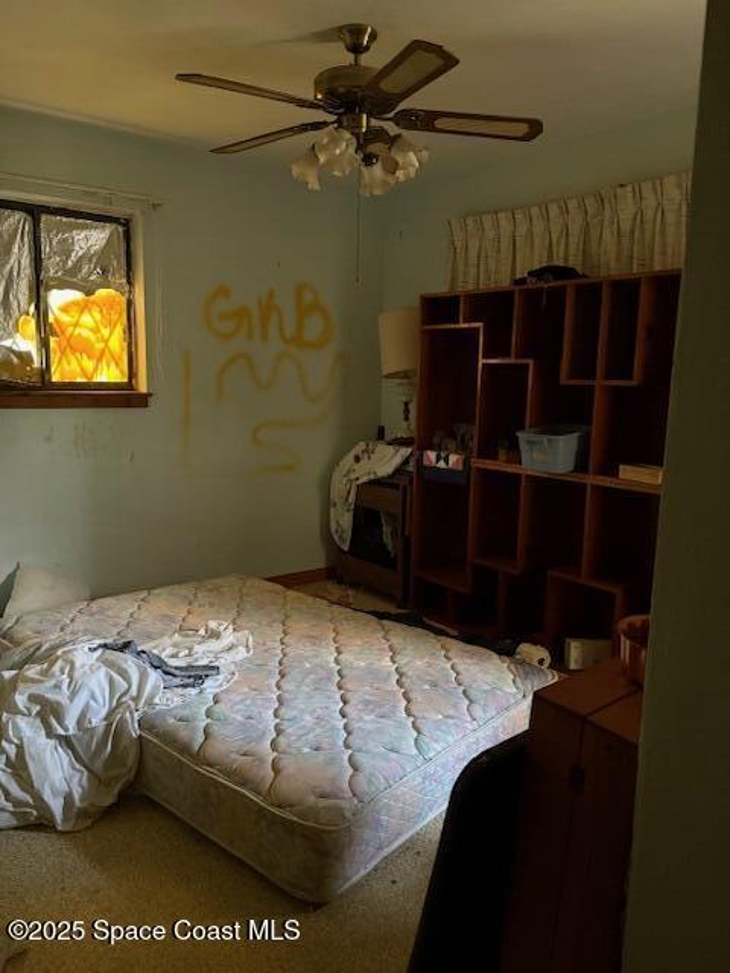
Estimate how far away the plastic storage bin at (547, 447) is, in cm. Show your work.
Edge pixels: (518, 448), (586, 448)
Real size ≈ 31.0 cm
Apparent size = 586 - 518 = 68 px
Focal length ≈ 710 px
Depth = focal length × real size / apparent size = 710 × 31.0 / 68 = 323.7 cm
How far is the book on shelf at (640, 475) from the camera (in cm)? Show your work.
Edge pixels: (618, 471), (663, 477)
Real size ≈ 18.6 cm
Apparent size = √((663 - 618)² + (477 - 471)²) = 45 px
Depth = focal length × real size / apparent size = 710 × 18.6 / 45 = 293.5 cm
